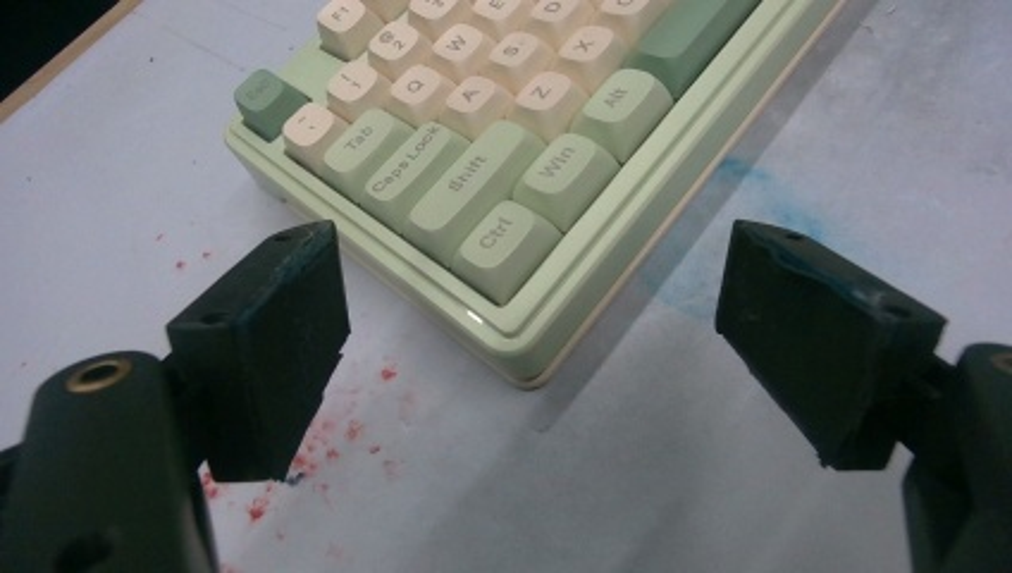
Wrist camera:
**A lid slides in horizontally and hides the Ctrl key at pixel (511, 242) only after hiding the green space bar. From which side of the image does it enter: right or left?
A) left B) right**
B)

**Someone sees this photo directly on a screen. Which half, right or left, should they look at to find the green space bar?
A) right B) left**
A)

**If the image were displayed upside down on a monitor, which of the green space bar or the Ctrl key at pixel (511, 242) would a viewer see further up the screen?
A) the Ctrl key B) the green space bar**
A)

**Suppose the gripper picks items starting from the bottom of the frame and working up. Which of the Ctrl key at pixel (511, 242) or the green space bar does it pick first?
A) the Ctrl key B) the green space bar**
A)

